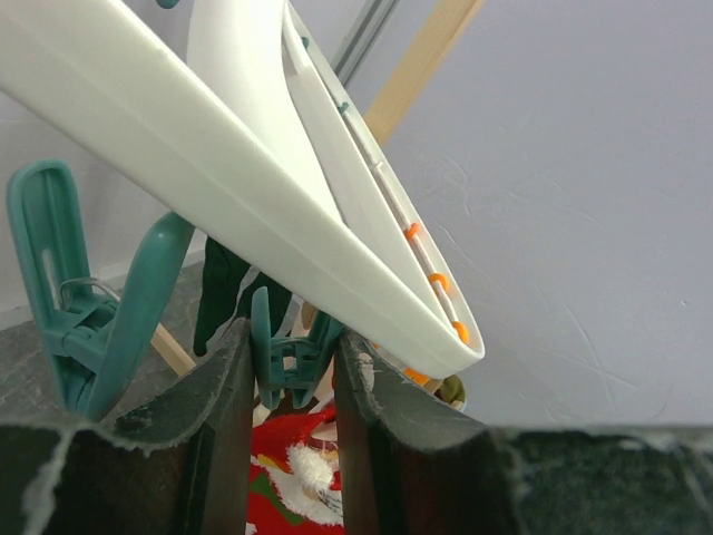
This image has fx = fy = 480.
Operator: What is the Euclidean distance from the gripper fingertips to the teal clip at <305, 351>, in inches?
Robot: 0.6 in
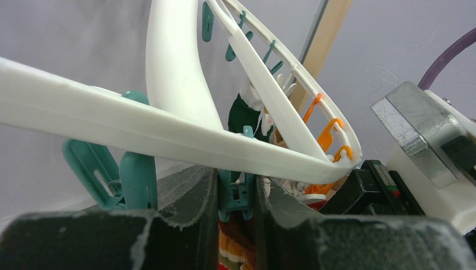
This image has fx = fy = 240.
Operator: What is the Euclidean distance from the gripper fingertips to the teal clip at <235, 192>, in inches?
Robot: 1.0 in
